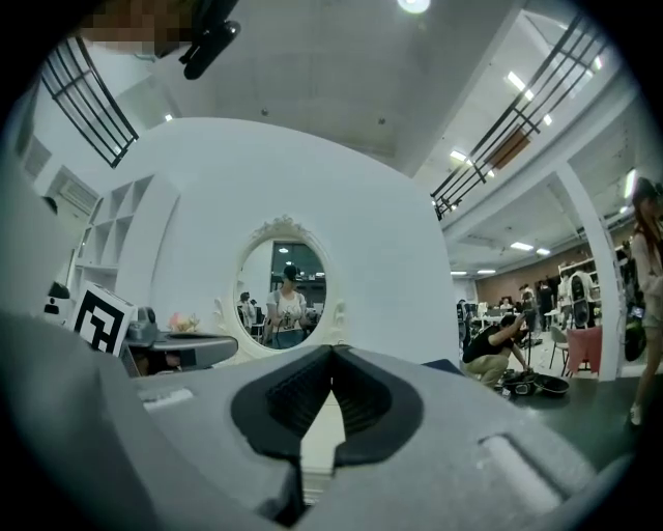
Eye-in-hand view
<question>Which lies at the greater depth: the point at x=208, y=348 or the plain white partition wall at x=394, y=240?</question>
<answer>The plain white partition wall at x=394, y=240.</answer>
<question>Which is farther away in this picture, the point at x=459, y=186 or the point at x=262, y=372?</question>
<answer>The point at x=459, y=186.</answer>
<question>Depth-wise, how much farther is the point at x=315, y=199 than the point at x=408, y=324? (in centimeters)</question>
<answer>13.5 cm.</answer>
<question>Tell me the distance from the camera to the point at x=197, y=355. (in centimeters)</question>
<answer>12.4 cm.</answer>
